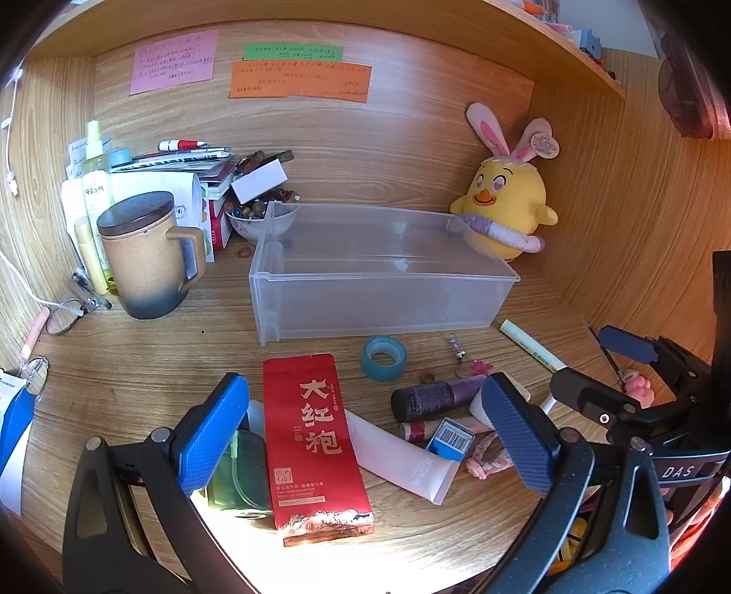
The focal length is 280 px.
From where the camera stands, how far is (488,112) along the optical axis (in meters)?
0.367

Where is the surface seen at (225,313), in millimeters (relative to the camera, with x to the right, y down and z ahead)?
(-144, 18, 265)

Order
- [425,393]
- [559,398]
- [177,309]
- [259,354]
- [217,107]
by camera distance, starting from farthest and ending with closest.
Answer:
[217,107]
[177,309]
[259,354]
[425,393]
[559,398]

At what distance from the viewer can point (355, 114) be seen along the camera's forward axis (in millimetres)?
366

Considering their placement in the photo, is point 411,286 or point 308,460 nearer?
point 308,460

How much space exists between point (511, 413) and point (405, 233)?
32.3 cm

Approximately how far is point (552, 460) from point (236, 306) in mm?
293

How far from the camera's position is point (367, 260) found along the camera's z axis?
1.241 feet

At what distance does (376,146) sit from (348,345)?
32.4 centimetres

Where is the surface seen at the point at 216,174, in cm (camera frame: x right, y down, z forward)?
(-17.8, -14.5, 28.0)

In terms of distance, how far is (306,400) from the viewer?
0.580 feet

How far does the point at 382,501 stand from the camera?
5.84 inches

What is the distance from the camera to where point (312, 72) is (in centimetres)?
30.7

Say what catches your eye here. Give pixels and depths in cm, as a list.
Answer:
- dark purple bottle [434, 398]: 19.3 cm
- red tea packet [315, 443]: 15.5 cm
- lidded tan mug [142, 256]: 19.3 cm
- yellow plush chick [503, 206]: 36.9 cm
- pale green marker [532, 345]: 27.0 cm
- white tube [402, 462]: 15.9 cm

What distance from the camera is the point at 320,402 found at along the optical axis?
177 millimetres

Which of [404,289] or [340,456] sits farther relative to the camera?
[404,289]

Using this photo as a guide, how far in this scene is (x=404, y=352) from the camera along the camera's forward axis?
9.37 inches

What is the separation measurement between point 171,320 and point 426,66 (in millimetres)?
500
